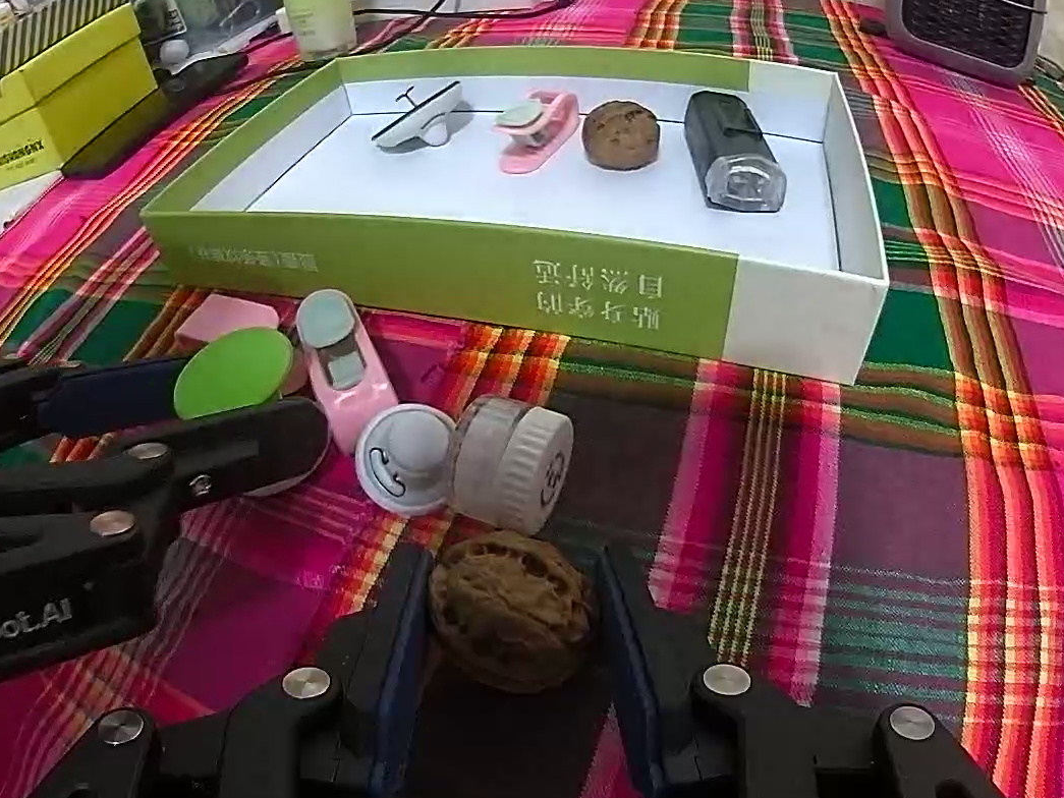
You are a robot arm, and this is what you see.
The camera is separated from the walnut seen at (509, 606) by 104 mm.
The physical width of the walnut seen at (509, 606) comes out to 30 mm.
The estimated depth of the plaid cloth seen at (1047, 372) from the camera is 139 mm.
The segment joining the shallow green-rimmed box seen at (707, 262) and the walnut seen at (509, 606) has a length of 87 mm.
